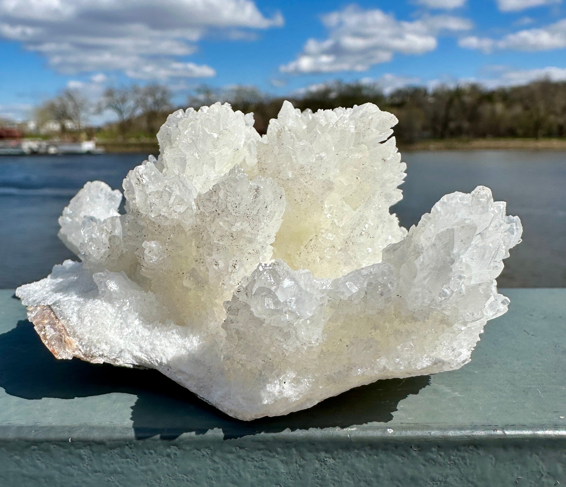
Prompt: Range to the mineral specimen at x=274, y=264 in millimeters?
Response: Estimated at 153 millimeters.

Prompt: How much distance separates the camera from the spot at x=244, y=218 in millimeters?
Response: Close to 155 millimeters.

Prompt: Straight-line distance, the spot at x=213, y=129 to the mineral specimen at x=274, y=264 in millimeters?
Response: roughly 30 millimeters

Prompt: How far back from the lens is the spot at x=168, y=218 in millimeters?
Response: Maybe 155 millimeters.

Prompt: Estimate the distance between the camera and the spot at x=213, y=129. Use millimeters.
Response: 157 millimeters from the camera.

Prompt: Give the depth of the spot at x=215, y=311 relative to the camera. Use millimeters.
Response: It's roughly 156 millimeters from the lens.

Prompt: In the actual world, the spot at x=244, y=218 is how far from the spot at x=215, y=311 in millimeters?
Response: Straight line: 19 millimeters.

